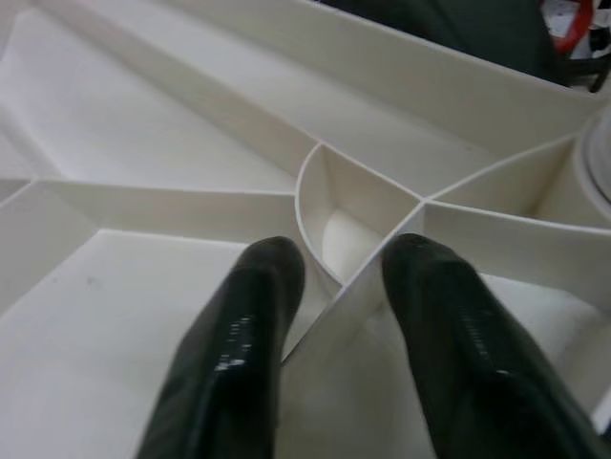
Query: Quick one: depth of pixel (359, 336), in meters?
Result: ~0.103 meters
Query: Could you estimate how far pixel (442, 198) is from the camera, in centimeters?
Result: ~11.3 centimeters
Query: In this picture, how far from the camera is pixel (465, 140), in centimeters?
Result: ~15.1 centimeters
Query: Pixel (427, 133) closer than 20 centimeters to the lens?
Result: yes
